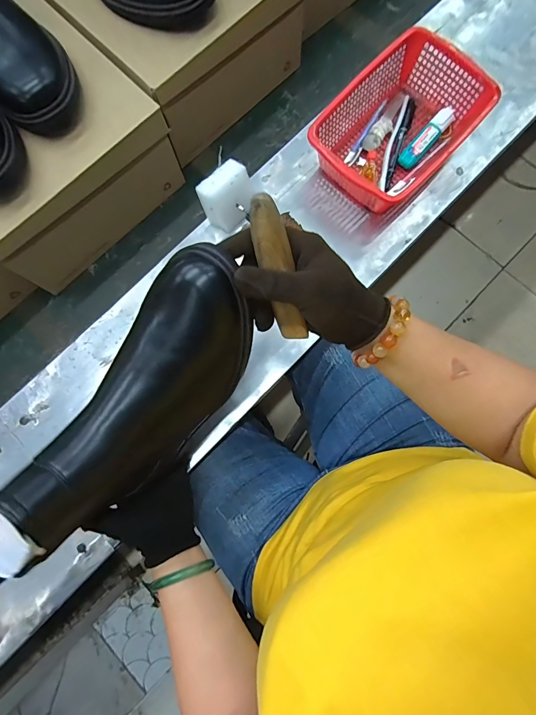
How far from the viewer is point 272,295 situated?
0.828 ft

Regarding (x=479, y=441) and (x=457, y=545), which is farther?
(x=479, y=441)

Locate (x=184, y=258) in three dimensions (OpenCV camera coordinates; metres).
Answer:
(-0.061, -0.072, 0.259)

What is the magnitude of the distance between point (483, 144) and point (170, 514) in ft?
2.125

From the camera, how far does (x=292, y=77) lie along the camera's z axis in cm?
56.1

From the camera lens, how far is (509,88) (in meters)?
0.536

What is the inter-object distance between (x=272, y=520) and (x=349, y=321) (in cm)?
29.6

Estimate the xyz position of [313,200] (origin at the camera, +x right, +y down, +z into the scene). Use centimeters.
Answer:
(6.4, -21.9, 49.9)

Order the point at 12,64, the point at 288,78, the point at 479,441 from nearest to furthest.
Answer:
1. the point at 479,441
2. the point at 12,64
3. the point at 288,78

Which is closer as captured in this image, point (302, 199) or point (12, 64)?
point (12, 64)

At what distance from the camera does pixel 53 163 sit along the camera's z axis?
401 mm

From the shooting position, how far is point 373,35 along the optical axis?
566 millimetres

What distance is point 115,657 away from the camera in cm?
112.0

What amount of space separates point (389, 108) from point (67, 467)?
0.590 metres

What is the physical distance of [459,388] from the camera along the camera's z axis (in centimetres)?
29.6

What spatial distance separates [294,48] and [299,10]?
0.044 m

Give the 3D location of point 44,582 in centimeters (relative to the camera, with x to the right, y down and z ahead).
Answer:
(-27.6, 27.8, 44.1)

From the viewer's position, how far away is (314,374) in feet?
1.693

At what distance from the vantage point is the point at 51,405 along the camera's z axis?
0.464 meters

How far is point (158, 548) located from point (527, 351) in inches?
52.57

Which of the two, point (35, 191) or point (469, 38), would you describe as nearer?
point (35, 191)

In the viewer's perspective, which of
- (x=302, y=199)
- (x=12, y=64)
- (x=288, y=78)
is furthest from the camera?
(x=288, y=78)

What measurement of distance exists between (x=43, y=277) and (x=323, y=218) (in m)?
0.384
